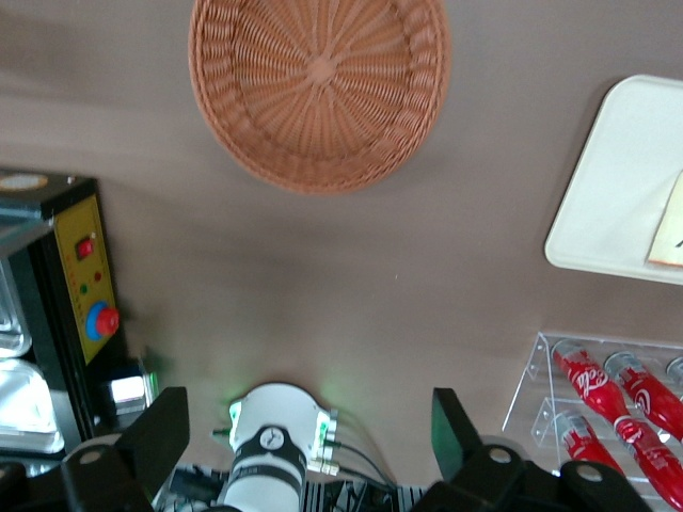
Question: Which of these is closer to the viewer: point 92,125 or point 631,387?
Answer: point 92,125

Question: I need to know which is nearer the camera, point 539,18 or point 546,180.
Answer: point 539,18

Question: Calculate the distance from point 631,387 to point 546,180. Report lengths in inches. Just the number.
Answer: 14

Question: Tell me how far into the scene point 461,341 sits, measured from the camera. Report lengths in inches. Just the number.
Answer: 28

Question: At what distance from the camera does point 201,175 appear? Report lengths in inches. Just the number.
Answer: 23

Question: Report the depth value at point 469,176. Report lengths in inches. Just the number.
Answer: 22

